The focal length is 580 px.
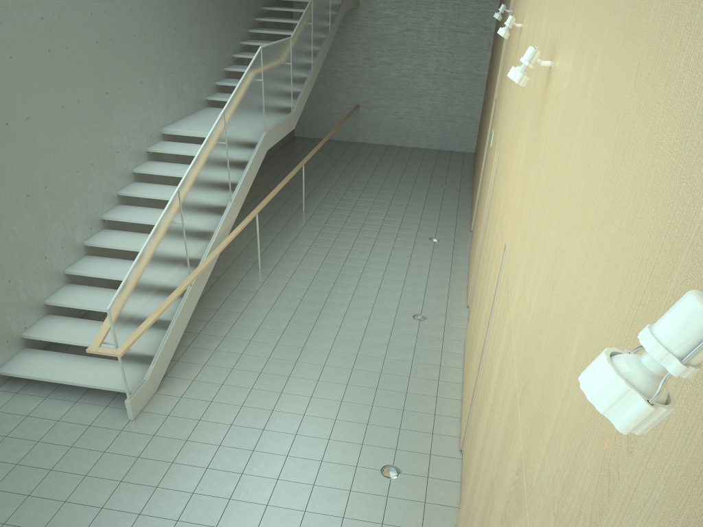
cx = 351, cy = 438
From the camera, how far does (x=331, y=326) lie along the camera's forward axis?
24.0 ft

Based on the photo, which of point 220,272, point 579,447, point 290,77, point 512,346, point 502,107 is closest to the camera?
point 579,447

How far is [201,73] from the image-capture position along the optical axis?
31.0ft

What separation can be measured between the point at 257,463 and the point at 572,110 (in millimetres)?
3728

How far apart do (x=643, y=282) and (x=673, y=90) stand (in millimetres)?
405

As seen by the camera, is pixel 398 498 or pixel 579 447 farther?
pixel 398 498

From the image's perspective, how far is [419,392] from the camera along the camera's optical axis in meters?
6.25

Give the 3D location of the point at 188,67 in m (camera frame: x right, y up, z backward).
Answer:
(-2.51, 5.71, -8.99)

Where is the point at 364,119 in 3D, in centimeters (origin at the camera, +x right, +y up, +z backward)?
(34, 808, -1476)

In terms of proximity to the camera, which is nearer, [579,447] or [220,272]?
[579,447]

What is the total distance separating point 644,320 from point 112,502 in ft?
14.7

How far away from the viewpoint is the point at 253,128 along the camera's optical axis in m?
7.79

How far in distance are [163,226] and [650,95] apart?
5.17m

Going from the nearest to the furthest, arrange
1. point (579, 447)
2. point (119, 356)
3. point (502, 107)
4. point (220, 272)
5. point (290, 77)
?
point (579, 447)
point (119, 356)
point (502, 107)
point (220, 272)
point (290, 77)

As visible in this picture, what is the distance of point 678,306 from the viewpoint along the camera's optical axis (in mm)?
701

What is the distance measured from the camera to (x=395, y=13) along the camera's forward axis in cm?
1331

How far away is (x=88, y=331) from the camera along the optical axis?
6.28 metres

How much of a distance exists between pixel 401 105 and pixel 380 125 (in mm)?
701

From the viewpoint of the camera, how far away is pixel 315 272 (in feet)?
28.2

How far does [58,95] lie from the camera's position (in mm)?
6216

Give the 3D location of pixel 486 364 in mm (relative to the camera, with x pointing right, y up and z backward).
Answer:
(1046, 569, -4522)

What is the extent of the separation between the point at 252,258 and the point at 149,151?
197 cm

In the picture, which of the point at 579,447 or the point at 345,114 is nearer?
the point at 579,447
